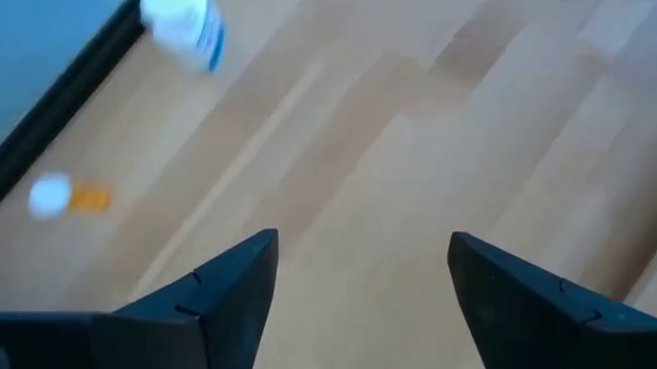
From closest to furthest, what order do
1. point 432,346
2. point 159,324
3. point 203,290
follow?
1. point 159,324
2. point 203,290
3. point 432,346

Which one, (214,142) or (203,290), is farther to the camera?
(214,142)

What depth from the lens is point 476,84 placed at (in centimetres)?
36.1

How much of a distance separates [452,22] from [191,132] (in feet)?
0.941

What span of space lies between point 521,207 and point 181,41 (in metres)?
0.349

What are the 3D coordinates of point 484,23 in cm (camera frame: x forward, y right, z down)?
(36.6, 16.2, -16.7)

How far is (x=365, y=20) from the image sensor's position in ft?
1.192

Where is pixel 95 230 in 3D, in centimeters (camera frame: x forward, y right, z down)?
(33.3, -21.8, 4.3)

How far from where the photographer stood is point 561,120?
1.181 feet

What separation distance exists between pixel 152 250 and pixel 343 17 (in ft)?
0.970

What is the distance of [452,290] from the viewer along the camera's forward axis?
342 mm

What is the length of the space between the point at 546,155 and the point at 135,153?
1.332 feet

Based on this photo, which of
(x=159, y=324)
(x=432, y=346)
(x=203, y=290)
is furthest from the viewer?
(x=432, y=346)

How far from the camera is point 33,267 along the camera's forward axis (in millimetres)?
328

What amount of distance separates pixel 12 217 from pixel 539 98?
1.722 ft

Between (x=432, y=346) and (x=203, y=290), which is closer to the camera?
(x=203, y=290)

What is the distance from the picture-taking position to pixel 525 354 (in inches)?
2.78

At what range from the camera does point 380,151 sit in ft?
1.152

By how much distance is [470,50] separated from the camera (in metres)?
0.364

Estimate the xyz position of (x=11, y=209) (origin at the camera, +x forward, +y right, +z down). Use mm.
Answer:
(332, -296, 24)

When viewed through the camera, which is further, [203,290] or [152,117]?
[152,117]

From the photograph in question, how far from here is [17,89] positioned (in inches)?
13.47

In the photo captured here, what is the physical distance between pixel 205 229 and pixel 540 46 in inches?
15.18
